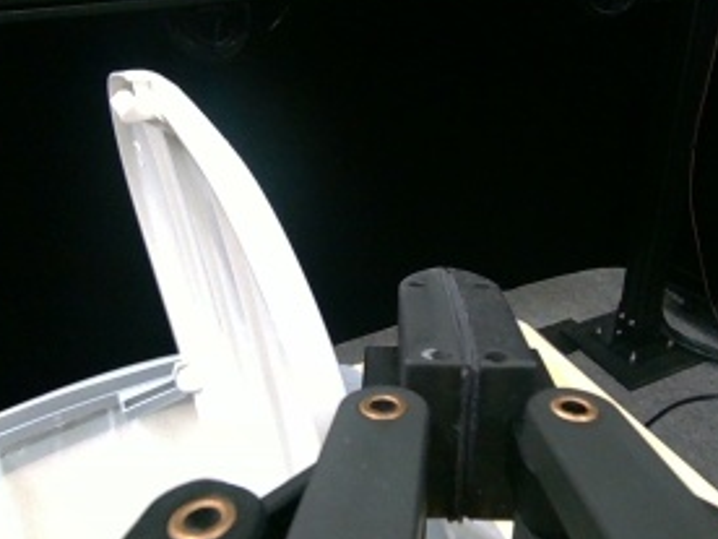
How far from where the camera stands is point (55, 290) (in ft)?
3.67

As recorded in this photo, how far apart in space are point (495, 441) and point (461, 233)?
131.5 centimetres

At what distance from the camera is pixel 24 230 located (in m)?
1.05

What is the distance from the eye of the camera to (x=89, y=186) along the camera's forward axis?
1.05 m

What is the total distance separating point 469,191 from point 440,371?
128.4 cm

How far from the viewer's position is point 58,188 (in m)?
1.03

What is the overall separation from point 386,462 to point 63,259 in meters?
1.18

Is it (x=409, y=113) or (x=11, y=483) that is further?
(x=409, y=113)

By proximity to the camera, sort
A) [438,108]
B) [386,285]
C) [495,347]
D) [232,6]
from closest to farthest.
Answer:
[495,347], [232,6], [438,108], [386,285]

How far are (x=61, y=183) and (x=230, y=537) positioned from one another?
3.670 feet

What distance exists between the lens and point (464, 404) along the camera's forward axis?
0.262 ft

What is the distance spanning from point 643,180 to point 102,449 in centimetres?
136.4

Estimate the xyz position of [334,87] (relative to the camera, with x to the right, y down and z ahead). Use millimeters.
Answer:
(-46, -356, 1112)

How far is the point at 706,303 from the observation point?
57.68 inches

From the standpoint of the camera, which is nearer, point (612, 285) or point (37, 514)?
point (37, 514)

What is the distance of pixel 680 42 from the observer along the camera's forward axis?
1.12 meters

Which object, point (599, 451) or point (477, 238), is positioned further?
point (477, 238)

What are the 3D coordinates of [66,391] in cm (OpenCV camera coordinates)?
(-11.5, 4.9, 22.9)

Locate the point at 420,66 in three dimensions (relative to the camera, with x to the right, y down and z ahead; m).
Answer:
(0.126, -0.414, 1.149)

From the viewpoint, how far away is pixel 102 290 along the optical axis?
1.15 metres

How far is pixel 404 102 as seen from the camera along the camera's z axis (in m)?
1.18

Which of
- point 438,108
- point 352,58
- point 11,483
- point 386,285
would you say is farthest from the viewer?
point 386,285

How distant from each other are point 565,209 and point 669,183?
255mm
